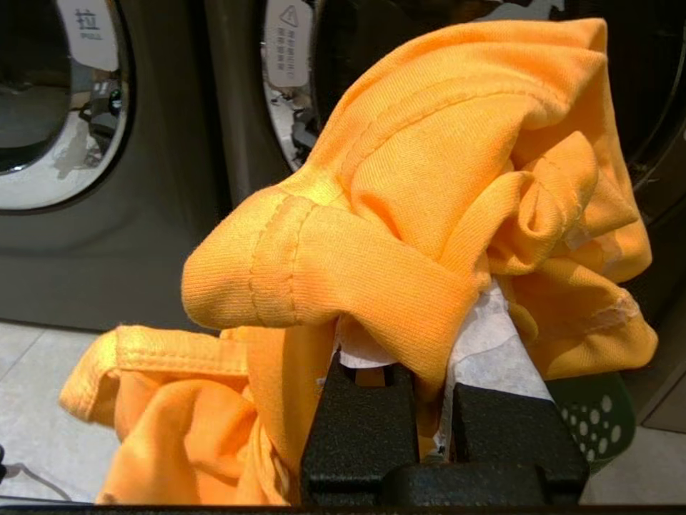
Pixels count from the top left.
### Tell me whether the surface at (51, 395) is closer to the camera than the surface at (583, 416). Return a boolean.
false

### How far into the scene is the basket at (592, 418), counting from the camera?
around 57.0 centimetres

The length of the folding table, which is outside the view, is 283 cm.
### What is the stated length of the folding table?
The stated length of the folding table is 283 cm.

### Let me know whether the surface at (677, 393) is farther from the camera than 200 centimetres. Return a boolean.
false

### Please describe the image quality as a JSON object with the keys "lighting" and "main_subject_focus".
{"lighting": "bright on the fabric, with darker areas in the background", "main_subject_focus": "reasonably sharp"}

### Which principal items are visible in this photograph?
The photograph shows an orange cloth held by a black gripper, two dark front-loading machines, part of a green perforated container and a light tiled floor.

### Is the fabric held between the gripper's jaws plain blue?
No, the fabric held between the gripper's jaws is orange rather than blue.

